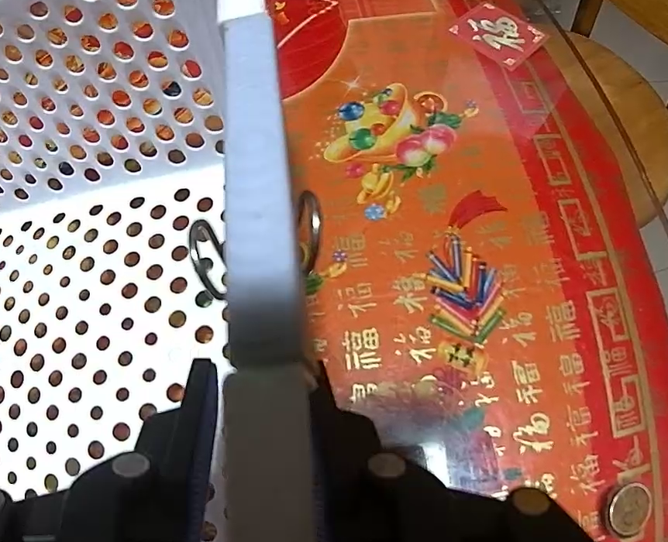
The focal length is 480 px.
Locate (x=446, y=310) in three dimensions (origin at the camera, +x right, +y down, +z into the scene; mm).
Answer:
(47, 16, 194)

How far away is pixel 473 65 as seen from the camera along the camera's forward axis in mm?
251

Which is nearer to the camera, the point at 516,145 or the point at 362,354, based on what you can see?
the point at 362,354

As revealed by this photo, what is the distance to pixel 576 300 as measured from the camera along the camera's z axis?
0.623 ft

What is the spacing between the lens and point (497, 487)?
16.3 centimetres

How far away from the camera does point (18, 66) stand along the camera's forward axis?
0.150 meters

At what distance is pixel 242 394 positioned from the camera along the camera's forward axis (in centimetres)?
6.0

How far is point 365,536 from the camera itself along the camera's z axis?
0.222 ft

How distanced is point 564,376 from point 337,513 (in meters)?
0.142

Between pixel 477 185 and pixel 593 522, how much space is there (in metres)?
0.158

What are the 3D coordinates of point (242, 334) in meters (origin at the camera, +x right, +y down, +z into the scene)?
(-0.012, 0.008, 0.062)

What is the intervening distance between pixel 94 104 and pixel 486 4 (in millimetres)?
257

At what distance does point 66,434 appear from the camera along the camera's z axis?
169 millimetres

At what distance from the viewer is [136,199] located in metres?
0.217

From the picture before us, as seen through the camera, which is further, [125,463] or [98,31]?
[98,31]

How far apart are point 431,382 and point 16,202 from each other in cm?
22.7

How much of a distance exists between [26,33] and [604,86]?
863 mm

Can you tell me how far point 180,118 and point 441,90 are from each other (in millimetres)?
140

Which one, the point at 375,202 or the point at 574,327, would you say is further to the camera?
the point at 375,202

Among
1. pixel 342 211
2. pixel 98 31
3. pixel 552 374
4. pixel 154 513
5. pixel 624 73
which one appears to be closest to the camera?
pixel 154 513

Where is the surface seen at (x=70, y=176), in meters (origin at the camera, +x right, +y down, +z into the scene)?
(-0.130, -0.047, 0.208)

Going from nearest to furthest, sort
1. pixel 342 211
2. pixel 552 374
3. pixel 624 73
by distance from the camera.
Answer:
1. pixel 552 374
2. pixel 342 211
3. pixel 624 73

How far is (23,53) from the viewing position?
0.474ft
